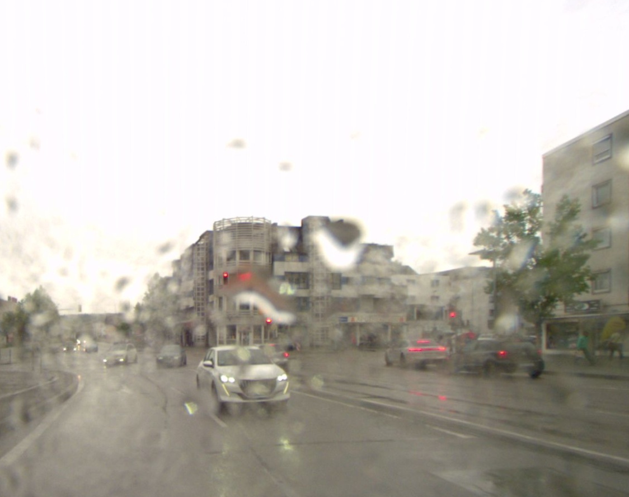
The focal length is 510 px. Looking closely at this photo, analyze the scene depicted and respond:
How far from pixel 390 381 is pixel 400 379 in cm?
196

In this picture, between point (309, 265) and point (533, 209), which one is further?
point (309, 265)

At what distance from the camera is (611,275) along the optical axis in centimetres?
3859

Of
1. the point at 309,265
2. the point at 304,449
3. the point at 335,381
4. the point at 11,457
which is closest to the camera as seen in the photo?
the point at 11,457

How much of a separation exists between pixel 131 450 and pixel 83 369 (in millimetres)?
26345

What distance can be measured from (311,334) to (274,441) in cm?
6594

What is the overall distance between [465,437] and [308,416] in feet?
10.9

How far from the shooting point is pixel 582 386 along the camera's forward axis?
19.4 metres

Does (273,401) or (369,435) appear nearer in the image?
(369,435)

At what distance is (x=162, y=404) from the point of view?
42.8 feet

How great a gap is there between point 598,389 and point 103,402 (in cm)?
1503

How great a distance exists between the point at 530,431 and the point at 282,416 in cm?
452

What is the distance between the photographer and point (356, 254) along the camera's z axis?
78.4 m

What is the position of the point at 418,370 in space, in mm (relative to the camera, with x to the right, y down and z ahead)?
(4611, 5871, 26246)

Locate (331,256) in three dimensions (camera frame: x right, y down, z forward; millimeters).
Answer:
(1386, 1197, 74793)

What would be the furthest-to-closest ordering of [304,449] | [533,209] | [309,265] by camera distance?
[309,265], [533,209], [304,449]

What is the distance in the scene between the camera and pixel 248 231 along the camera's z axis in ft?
229

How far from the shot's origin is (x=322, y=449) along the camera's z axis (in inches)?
304

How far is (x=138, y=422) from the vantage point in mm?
9688

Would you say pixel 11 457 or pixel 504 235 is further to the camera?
pixel 504 235

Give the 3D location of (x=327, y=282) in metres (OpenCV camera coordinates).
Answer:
(1.08, 4.76, 73.72)

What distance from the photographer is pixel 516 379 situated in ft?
65.4

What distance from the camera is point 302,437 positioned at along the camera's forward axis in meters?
8.63
